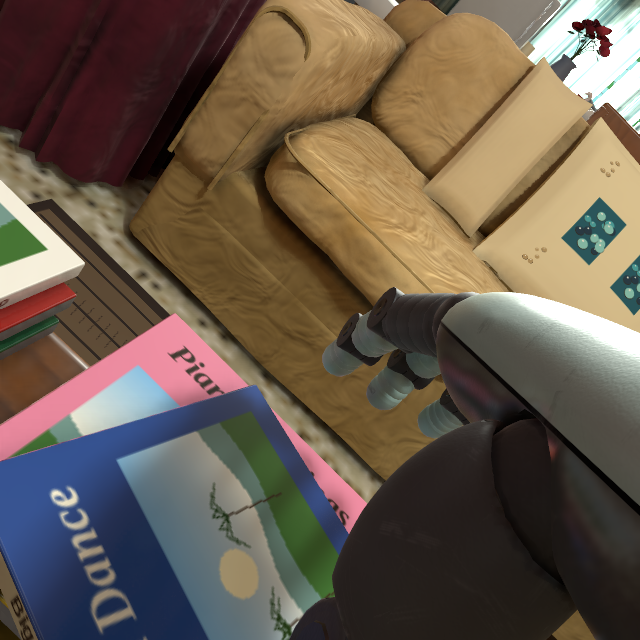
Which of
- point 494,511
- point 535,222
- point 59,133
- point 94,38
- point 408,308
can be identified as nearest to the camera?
point 494,511

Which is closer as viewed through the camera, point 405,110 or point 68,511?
point 68,511

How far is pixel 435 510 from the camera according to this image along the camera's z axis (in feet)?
0.24

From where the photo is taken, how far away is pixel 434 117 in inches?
53.06

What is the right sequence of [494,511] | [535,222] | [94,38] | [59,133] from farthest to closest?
[535,222] > [59,133] > [94,38] > [494,511]

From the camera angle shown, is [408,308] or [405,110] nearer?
[408,308]

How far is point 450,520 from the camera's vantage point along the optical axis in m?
0.07

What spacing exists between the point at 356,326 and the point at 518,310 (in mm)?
91

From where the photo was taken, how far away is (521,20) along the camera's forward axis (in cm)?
321.0

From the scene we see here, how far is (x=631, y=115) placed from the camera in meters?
3.78

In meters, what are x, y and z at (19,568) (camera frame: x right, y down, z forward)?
(-0.081, 0.067, 0.146)

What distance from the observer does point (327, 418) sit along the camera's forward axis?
1.16 m

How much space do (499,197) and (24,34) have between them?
3.345ft

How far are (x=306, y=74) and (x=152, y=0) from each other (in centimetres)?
29.4

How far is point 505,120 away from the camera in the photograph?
123.9cm

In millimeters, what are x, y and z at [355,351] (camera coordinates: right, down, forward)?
(13, 11, 193)

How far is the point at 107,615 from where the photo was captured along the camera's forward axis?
153 millimetres

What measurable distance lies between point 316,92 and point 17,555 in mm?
982

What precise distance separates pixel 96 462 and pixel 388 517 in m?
0.13

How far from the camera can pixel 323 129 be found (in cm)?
109.7

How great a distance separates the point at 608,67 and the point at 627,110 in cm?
32.5

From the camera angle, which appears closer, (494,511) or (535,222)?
(494,511)

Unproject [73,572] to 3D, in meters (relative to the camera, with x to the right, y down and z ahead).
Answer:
(-0.070, 0.071, 0.154)
